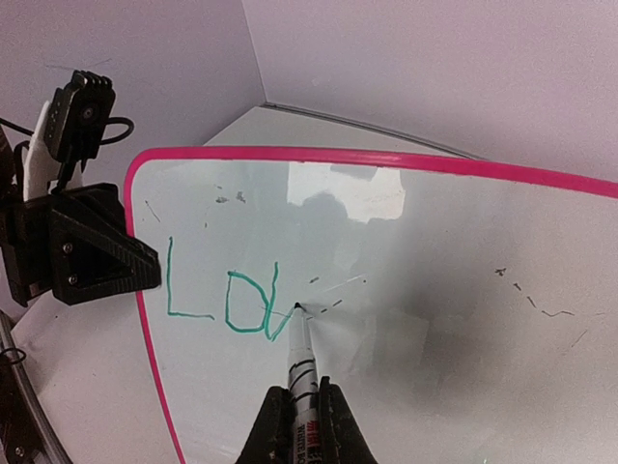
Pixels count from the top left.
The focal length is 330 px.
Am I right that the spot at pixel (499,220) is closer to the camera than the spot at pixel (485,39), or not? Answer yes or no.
Yes.
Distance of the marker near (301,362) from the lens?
10.5 cm.
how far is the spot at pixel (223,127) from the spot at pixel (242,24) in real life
24.3 cm.
